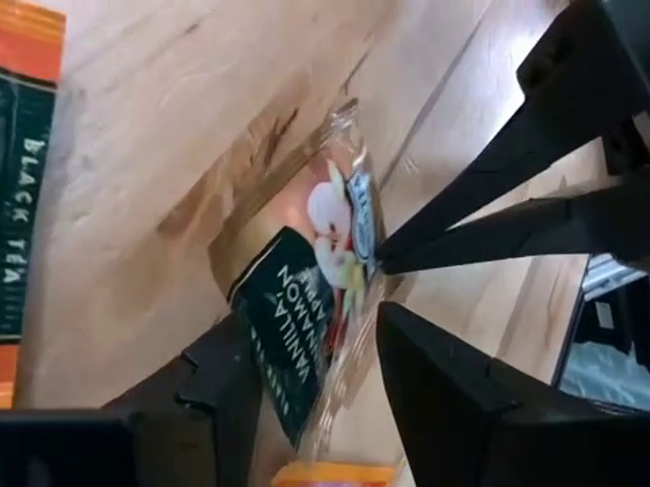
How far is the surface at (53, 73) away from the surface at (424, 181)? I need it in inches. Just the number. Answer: 5.0
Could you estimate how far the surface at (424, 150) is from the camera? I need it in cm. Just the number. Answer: 16.6
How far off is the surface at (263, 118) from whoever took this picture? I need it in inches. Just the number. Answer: 4.3
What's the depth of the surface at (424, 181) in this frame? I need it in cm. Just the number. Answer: 16.8
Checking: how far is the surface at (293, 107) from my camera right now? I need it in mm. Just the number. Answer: 116
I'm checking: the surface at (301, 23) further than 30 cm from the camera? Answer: No.
